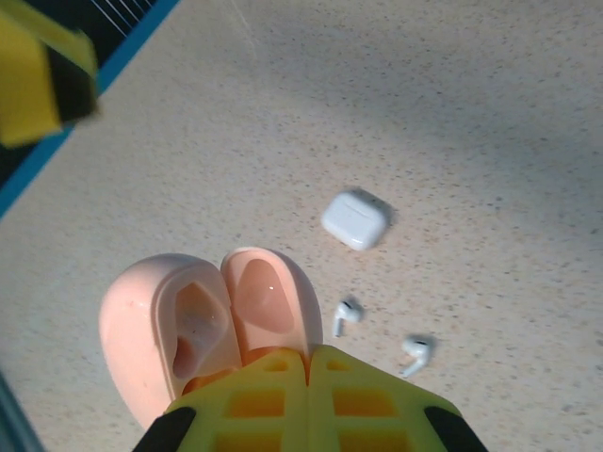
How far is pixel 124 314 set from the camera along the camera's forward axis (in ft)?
0.25

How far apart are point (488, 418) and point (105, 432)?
353mm

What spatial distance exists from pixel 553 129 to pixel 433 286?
0.590 feet

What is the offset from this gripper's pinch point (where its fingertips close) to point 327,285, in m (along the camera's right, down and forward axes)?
(0.021, 0.018, 0.252)

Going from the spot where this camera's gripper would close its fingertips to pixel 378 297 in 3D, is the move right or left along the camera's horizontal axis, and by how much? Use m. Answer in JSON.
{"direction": "right", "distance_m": 0.065}

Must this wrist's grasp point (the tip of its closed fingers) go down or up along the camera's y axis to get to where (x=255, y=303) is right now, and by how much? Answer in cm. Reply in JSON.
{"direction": "up", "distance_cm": 1.7}

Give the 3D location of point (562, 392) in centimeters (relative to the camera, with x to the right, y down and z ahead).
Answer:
(18.2, 11.4, 25.6)

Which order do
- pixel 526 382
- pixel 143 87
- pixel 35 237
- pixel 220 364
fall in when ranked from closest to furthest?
pixel 220 364
pixel 526 382
pixel 35 237
pixel 143 87

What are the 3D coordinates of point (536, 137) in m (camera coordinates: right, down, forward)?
(0.211, -0.084, 0.330)

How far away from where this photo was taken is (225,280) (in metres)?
0.09

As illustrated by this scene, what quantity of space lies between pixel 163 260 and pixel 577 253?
319mm

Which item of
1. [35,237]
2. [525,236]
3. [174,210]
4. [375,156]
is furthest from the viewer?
[35,237]

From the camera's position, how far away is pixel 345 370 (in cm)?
7.7

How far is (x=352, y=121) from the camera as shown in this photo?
0.41 metres

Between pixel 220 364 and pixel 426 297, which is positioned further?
pixel 426 297

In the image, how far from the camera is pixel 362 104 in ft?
1.35

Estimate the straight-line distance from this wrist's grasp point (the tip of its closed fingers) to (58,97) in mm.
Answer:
131

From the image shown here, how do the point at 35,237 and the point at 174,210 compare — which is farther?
the point at 35,237

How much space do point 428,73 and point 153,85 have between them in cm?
40.5

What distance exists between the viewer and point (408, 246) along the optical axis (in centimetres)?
33.3

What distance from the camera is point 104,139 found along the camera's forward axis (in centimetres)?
55.3

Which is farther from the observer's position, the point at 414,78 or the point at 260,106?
the point at 260,106

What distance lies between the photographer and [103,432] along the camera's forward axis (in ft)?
1.20

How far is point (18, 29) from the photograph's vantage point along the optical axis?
12.7 centimetres

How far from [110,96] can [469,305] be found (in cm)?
60.1

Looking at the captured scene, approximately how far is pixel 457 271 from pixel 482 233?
0.04 metres

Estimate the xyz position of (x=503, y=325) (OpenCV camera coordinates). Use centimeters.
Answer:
(15.5, 7.4, 28.3)
